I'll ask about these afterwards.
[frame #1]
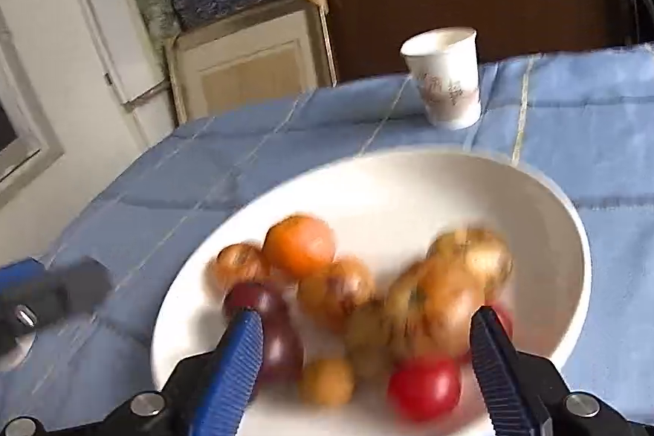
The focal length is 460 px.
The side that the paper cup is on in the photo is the right.
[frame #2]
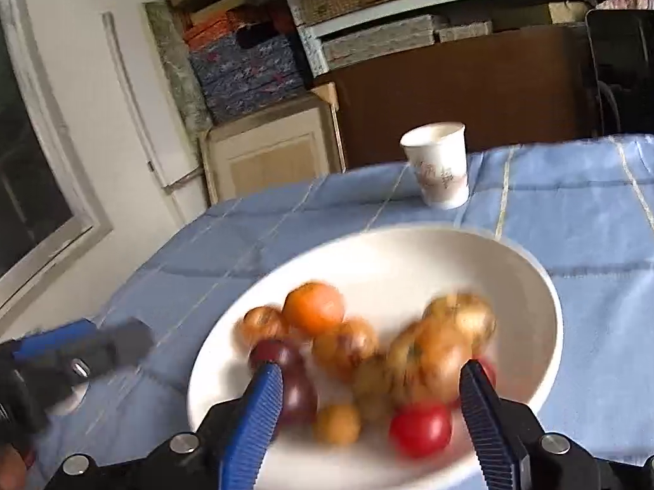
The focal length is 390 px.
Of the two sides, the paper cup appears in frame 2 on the right.
